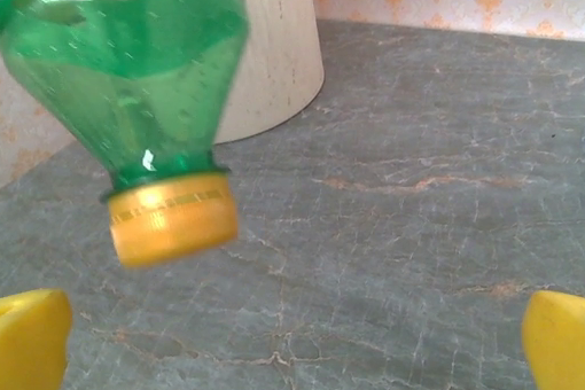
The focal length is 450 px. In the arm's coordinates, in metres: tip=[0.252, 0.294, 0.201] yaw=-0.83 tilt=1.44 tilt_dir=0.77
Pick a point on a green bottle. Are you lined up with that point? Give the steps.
Green bottle: at (115, 10)
Spot straight below the gripper: below the image
Error right in the image ≈ -0.025 m
Error up in the image ≈ 0.039 m
Image right, in the arm's axes = (cos(yaw), sin(yaw)) = (cos(-0.83), sin(-0.83)) = (0.675, -0.738)
Image up, in the arm's axes = (-sin(yaw), cos(yaw)) = (0.738, 0.675)
Move = error right * image right + error up * image up = -0.025 * (0.675, -0.738) + 0.039 * (0.738, 0.675) = (0.012, 0.045) m
Goal = tip + move = (0.252, 0.294) + (0.012, 0.045) = (0.264, 0.339) m
Distance to move = sqrt(0.012^2 + 0.045^2) = 0.047 m
Lined up (within 0.02 m)? 0.047 >= 0.02, so no
